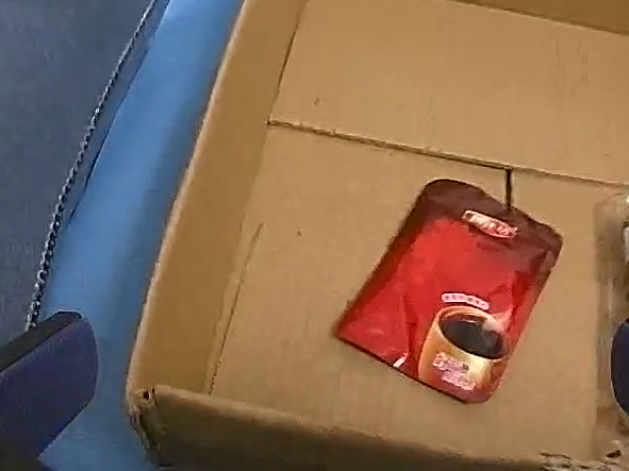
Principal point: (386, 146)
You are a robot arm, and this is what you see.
Prompt: What is the position of the red pouch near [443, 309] in centimetres, measured from the camera along the axes x right, y down, z forward?
Response: (3.9, 8.4, 36.3)

